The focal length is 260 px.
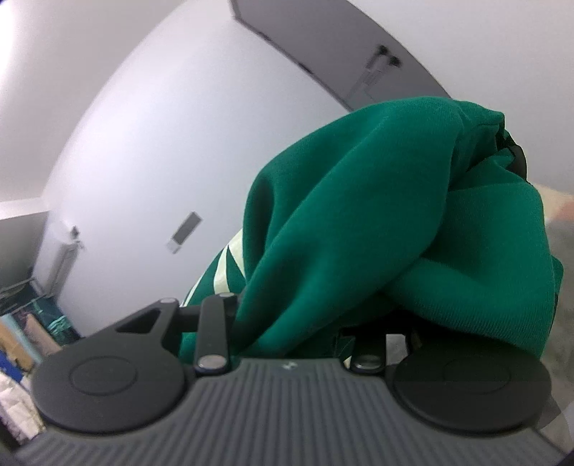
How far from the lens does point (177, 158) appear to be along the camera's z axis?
5.679 ft

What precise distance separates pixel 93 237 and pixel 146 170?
0.733 m

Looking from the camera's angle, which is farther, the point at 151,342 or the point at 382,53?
the point at 382,53

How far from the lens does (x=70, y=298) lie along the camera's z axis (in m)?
1.775

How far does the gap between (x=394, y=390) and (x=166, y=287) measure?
2.031m

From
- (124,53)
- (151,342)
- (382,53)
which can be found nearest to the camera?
(151,342)

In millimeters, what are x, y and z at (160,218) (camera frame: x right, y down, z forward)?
(-921, -31, 1752)

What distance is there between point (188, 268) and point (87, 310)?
1.176 m

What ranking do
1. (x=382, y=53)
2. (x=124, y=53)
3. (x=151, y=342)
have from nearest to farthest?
(x=151, y=342) < (x=382, y=53) < (x=124, y=53)

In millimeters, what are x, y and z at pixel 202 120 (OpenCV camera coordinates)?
(-620, -723, 1722)

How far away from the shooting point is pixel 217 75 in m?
1.698

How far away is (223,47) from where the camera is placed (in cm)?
168.1

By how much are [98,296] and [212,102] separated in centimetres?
182.1

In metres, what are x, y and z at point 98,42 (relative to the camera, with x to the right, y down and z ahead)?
(-1.483, -1.389, 1.297)

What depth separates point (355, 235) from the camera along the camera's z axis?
0.065m

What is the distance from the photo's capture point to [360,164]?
0.065 m

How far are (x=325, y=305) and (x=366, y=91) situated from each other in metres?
1.698

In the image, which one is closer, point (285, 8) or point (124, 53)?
point (285, 8)

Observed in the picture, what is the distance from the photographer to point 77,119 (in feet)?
5.343

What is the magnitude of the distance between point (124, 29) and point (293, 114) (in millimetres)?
1605

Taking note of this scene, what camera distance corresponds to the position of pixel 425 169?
0.206ft

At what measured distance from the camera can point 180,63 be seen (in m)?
1.673

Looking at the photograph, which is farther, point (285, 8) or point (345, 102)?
point (345, 102)
